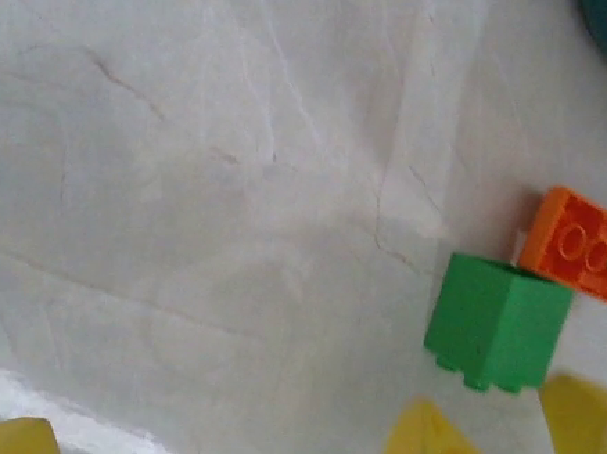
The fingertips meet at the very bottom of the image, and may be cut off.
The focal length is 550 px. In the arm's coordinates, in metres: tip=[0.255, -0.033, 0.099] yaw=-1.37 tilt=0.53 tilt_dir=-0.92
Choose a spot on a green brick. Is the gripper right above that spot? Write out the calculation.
Green brick: pixel (499, 314)
Going straight down, the gripper lands at: (198, 300)
Gap right in the picture ≈ 0.091 m
Gap up in the picture ≈ -0.010 m
Picture right, in the arm's axes = (cos(yaw), sin(yaw)) = (cos(-1.37), sin(-1.37)) = (0.199, -0.980)
Picture up, in the arm's axes = (-sin(yaw), cos(yaw)) = (0.980, 0.199)
Move = gap right * picture right + gap up * picture up = 0.091 * (0.199, -0.980) + (-0.010) * (0.980, 0.199) = (0.008, -0.091) m
Goal = tip + move = (0.255, -0.033) + (0.008, -0.091) = (0.263, -0.124) m
Length of the move = sqrt(0.008^2 + (-0.091)^2) = 0.091 m
Lined up (within 0.02 m)? 0.091 >= 0.02, so no
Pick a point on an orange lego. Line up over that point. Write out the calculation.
Orange lego: pixel (582, 248)
Going straight down, the gripper lands at: (198, 300)
Gap right in the picture ≈ 0.136 m
Gap up in the picture ≈ 0.006 m
Picture right, in the arm's axes = (cos(yaw), sin(yaw)) = (cos(-1.37), sin(-1.37)) = (0.199, -0.980)
Picture up, in the arm's axes = (-sin(yaw), cos(yaw)) = (0.980, 0.199)
Move = gap right * picture right + gap up * picture up = 0.136 * (0.199, -0.980) + 0.006 * (0.980, 0.199) = (0.033, -0.132) m
Goal = tip + move = (0.255, -0.033) + (0.033, -0.132) = (0.288, -0.165) m
Length of the move = sqrt(0.033^2 + (-0.132)^2) = 0.136 m
Lined up before moving (within 0.02 m)? 0.136 >= 0.02, so no
